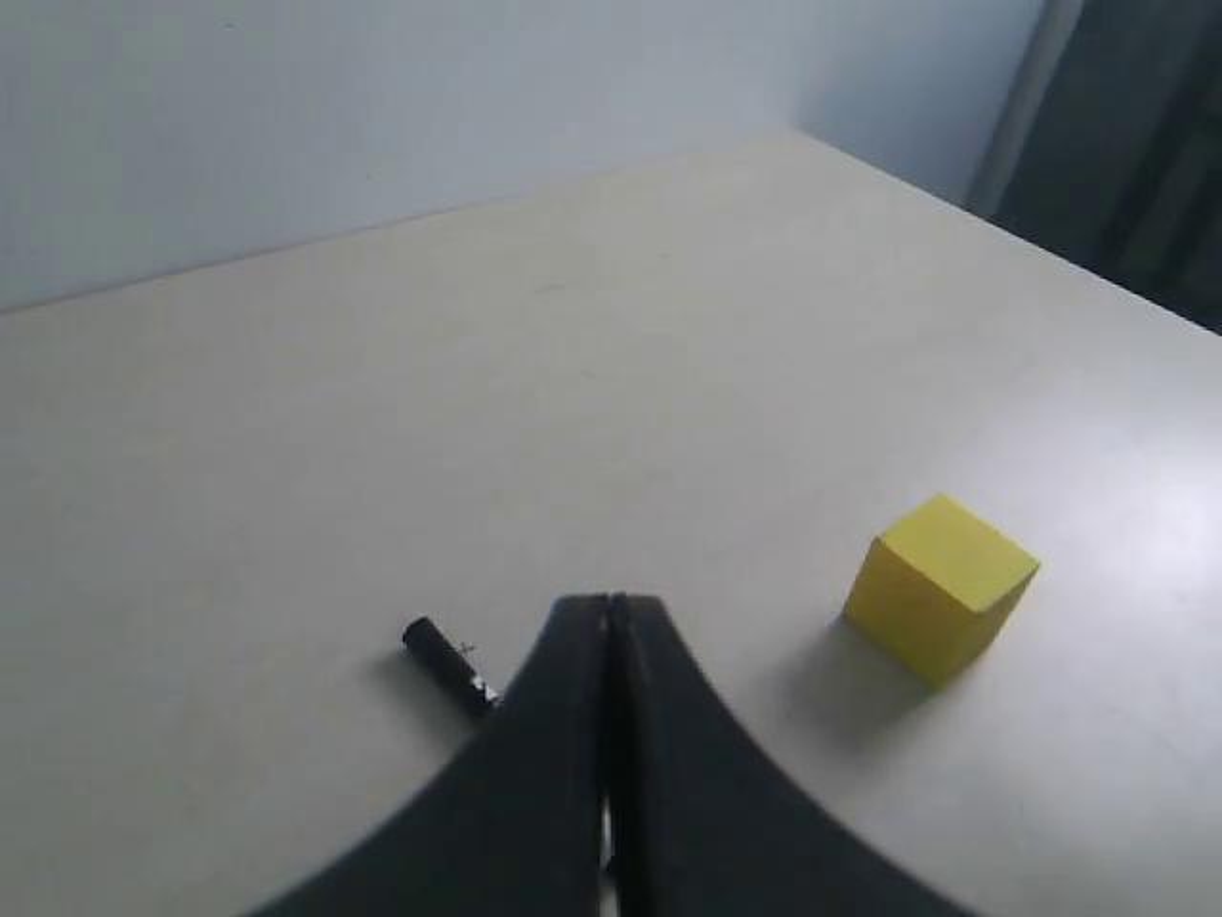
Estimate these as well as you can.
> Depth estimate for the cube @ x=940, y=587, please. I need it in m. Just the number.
0.446
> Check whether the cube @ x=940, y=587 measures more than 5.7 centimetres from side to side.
yes
